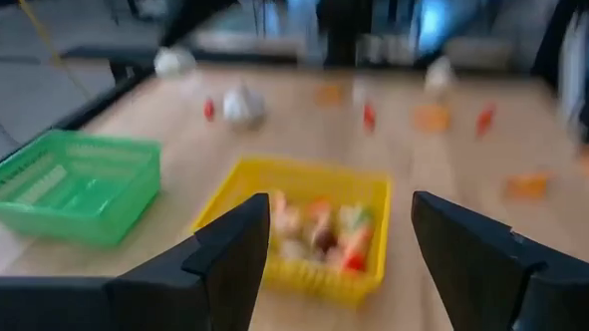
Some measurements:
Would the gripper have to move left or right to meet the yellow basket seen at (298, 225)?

Left.

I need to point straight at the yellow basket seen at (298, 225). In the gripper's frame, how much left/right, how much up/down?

Left: 2.1 cm, then down: 10.8 cm.

